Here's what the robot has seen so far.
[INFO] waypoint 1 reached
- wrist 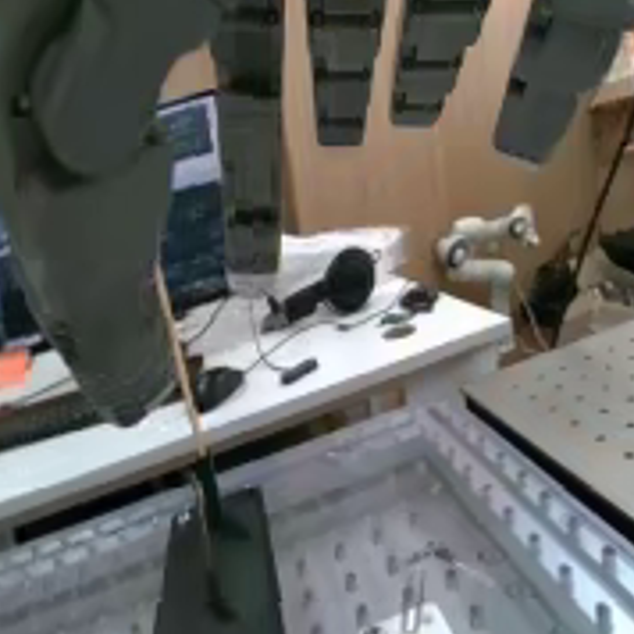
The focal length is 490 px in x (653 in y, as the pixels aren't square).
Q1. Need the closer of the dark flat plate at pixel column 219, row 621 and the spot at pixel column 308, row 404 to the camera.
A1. the dark flat plate at pixel column 219, row 621

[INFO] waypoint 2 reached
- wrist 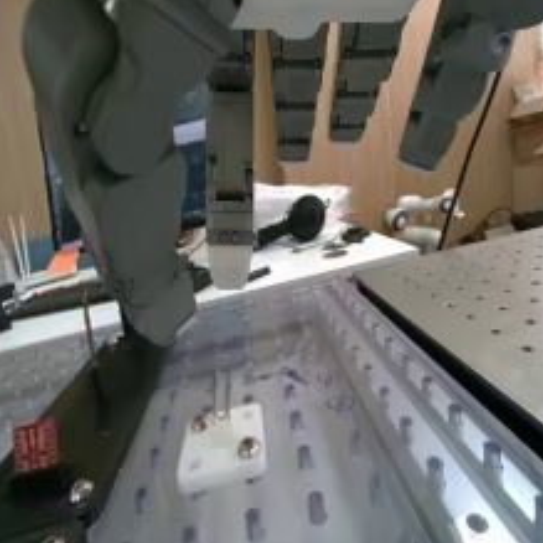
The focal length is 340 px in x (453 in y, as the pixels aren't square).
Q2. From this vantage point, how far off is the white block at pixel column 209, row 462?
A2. approx. 15.1 centimeters

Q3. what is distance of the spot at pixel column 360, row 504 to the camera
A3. approx. 12.7 centimeters

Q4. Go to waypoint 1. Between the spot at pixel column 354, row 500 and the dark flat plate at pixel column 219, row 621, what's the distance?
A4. approx. 11.3 centimeters

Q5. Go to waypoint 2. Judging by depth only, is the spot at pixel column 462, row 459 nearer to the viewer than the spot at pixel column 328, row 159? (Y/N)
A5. Y

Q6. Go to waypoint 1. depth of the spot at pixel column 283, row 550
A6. approx. 30.8 centimeters

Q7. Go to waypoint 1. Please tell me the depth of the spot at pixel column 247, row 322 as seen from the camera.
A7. approx. 117.5 centimeters

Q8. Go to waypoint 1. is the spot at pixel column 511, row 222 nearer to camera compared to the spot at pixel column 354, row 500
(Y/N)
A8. N

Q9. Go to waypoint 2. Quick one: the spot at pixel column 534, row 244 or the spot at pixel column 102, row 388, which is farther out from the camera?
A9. the spot at pixel column 534, row 244

